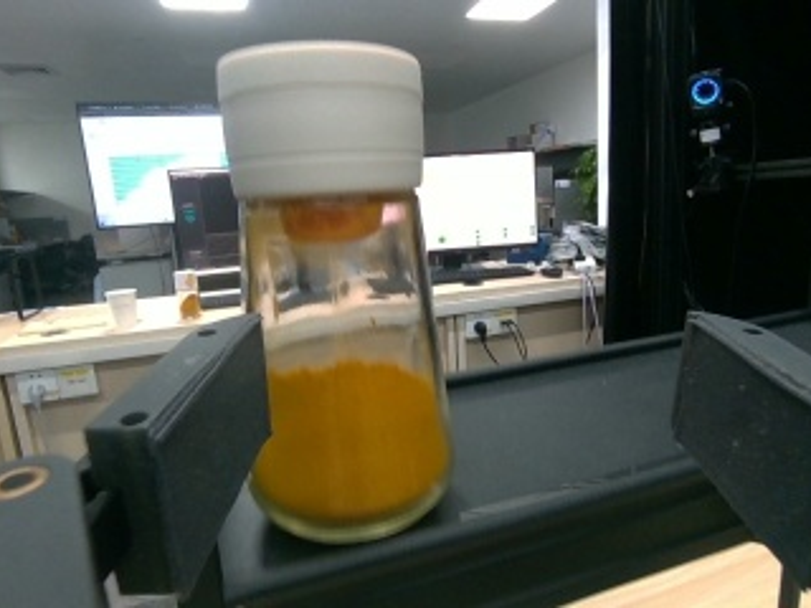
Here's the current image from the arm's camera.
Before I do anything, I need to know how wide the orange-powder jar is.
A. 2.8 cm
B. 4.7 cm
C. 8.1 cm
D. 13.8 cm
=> B
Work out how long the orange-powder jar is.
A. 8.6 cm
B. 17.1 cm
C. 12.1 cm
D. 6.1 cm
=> C
